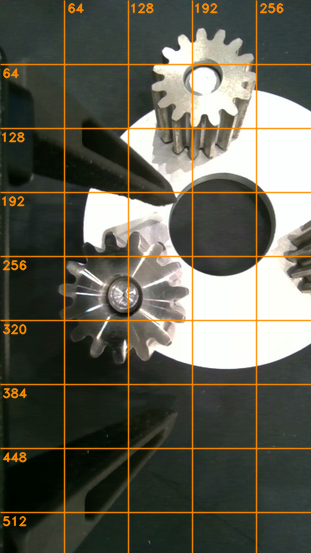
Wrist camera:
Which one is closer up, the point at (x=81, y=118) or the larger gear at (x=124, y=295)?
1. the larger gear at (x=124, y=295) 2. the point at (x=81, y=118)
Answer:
2
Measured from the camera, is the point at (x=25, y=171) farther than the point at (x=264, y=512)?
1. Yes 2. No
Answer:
2
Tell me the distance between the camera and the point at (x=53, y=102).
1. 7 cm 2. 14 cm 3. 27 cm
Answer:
1
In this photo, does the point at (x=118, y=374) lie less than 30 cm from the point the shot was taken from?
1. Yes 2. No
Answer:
1
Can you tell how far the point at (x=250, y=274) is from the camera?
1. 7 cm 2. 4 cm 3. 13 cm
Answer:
3
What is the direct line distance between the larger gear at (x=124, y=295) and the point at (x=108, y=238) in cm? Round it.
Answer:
2 cm
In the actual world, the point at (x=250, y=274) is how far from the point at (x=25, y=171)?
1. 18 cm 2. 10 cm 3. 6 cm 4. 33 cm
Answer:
2
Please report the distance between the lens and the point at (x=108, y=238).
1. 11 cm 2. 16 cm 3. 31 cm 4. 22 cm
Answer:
1
